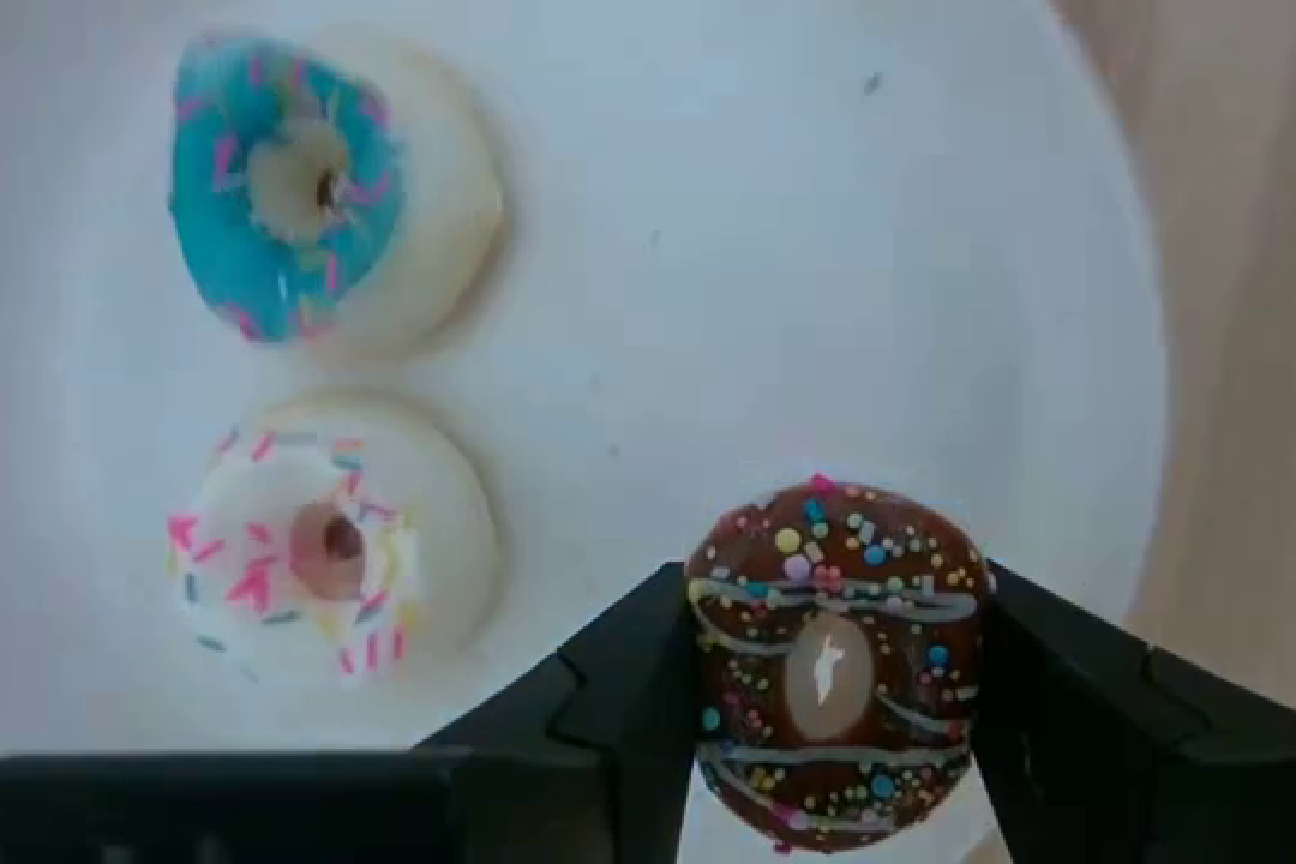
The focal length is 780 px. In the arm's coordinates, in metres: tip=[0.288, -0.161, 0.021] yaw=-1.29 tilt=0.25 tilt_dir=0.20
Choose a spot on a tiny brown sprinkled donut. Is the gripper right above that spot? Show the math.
Tiny brown sprinkled donut: pixel (829, 644)
Spot straight below the gripper: (817, 575)
Gap right in the picture ≈ -0.002 m
Gap up in the picture ≈ -0.002 m
Picture right, in the arm's axes = (cos(yaw), sin(yaw)) = (cos(-1.29), sin(-1.29)) = (0.277, -0.961)
Picture up, in the arm's axes = (-sin(yaw), cos(yaw)) = (0.961, 0.277)
Move = gap right · picture right + gap up · picture up = -0.002 · (0.277, -0.961) + (-0.002) · (0.961, 0.277) = (-0.002, 0.001) m
Target = tip + move = (0.288, -0.161) + (-0.002, 0.001) = (0.286, -0.160) m
Distance to move = √((-0.002)² + 0.001²) = 0.002 m
Lined up (within 0.02 m)? 0.002 < 0.02, so yes
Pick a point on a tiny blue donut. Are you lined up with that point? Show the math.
Tiny blue donut: pixel (308, 193)
Spot straight below the gripper: (817, 575)
Gap right in the picture ≈ -0.076 m
Gap up in the picture ≈ 0.055 m
Picture right, in the arm's axes = (cos(yaw), sin(yaw)) = (cos(-1.29), sin(-1.29)) = (0.277, -0.961)
Picture up, in the arm's axes = (-sin(yaw), cos(yaw)) = (0.961, 0.277)
Move = gap right · picture right + gap up · picture up = -0.076 · (0.277, -0.961) + 0.055 · (0.961, 0.277) = (0.032, 0.088) m
Target = tip + move = (0.288, -0.161) + (0.032, 0.088) = (0.320, -0.073) m
Distance to move = √(0.032² + 0.088²) = 0.094 m
Lined up (within 0.02 m)? 0.094 ≥ 0.02, so no
